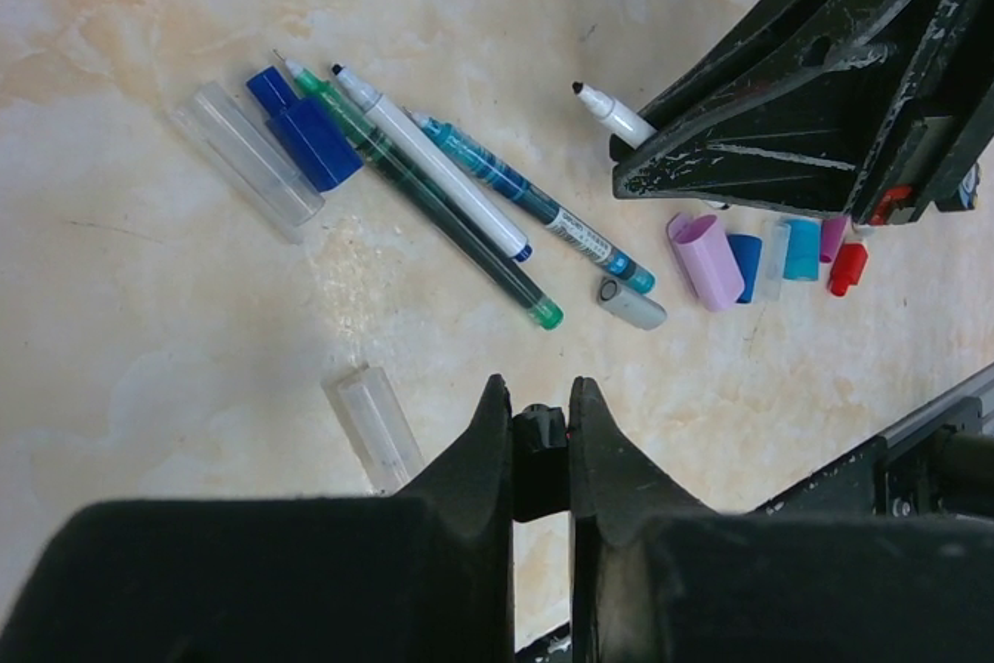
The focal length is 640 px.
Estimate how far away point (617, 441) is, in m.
0.102
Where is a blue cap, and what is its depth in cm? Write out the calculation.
Pixel: (302, 126)
Edge pixels: (280, 143), (323, 110)
Size in pixels = √((323 − 280)² + (143 − 110)²) = 54 px
Physical size ≈ 1.4 cm
Distance from the camera = focal length × physical size / size in pixels = 640 × 1.4 / 54 = 16.6 cm
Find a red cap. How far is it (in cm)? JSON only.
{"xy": [851, 259], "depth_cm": 37.8}
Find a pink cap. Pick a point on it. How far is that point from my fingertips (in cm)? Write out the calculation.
Where the fingertips would meet: at (550, 391), depth ≈ 14.9 cm
Pink cap: at (698, 234), depth ≈ 27.2 cm
Forward = object depth − fingertip depth = 27.2 − 14.9 = 12.3 cm
Right of the fingertips ≈ 6.3 cm
Down from the fingertips ≈ -5.0 cm
Distance = √(forward² + right² + down²) = √(12.3² + 6.3² + (-5.0)²) = 14.7 cm
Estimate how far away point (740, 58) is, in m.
0.197
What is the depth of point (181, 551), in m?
0.033
